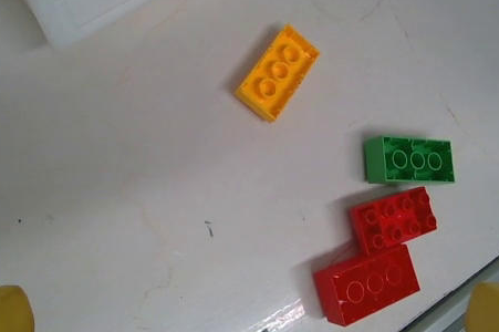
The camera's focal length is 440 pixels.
Is it wrong to say that the red lego at x=356, y=287 sits left of the yellow brick at x=270, y=84 from the camera's point of view?
1: no 2: yes
2
Was the camera aimed too far left to have the green brick at x=396, y=159 centred?
1: no 2: yes
2
Between saying the red lego at x=356, y=287 is on the photo's right and saying it is on the photo's left, which is the mistake, the first or the second?
1: the first 2: the second
2
If a pointer landed on the green brick at x=396, y=159 when it was meant for the yellow brick at x=270, y=84, which direction would correct it, left or right?
1: right 2: left
2
